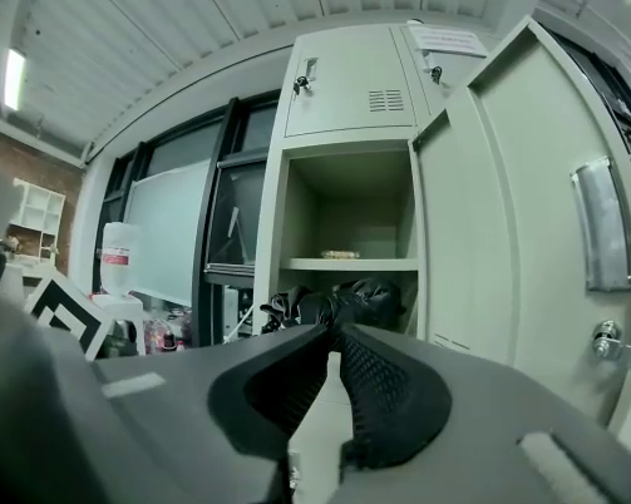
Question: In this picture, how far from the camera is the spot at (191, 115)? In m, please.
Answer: About 1.529m.

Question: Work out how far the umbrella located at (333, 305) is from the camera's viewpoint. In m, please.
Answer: About 0.216m.

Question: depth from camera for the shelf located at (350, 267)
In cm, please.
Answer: About 33.6cm.

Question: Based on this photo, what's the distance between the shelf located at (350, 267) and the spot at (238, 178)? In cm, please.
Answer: About 128.7cm.

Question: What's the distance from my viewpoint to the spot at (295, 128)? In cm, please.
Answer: About 33.2cm.

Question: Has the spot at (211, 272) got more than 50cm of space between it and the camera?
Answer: Yes.

